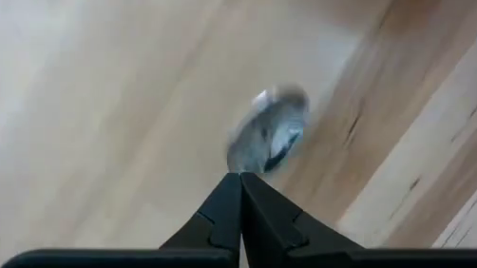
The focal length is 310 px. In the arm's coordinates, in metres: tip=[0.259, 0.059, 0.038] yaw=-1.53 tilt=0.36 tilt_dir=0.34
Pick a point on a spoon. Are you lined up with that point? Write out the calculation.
Spoon: pixel (269, 133)
Spot straight below the gripper: (245, 170)
Error right in the image ≈ 0.013 m
Error up in the image ≈ 0.018 m
Image right, in the arm's axes = (cos(yaw), sin(yaw)) = (cos(-1.53), sin(-1.53)) = (0.041, -0.999)
Image up, in the arm's axes = (-sin(yaw), cos(yaw)) = (0.999, 0.041)
Move = error right × image right + error up × image up = 0.013 × (0.041, -0.999) + 0.018 × (0.999, 0.041) = (0.019, -0.012) m
Target = tip + move = (0.259, 0.059) + (0.019, -0.012) = (0.278, 0.047) m
Length of the move = √(0.019² + (-0.012)²) = 0.022 m
Lined up (within 0.02 m)? 0.022 ≥ 0.02, so no
